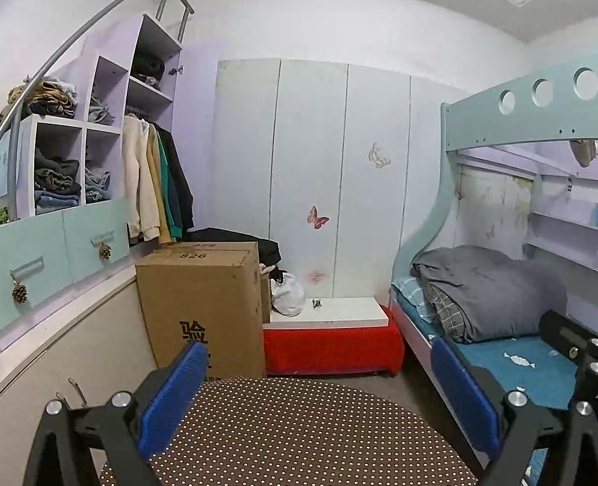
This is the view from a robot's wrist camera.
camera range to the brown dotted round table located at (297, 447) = 34.5 centimetres.
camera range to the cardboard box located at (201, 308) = 92.1 centimetres.
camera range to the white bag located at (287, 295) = 142.3 centimetres.
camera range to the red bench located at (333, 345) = 134.9 centimetres.
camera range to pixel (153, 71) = 111.3 centimetres.
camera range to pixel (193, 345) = 9.9 centimetres.
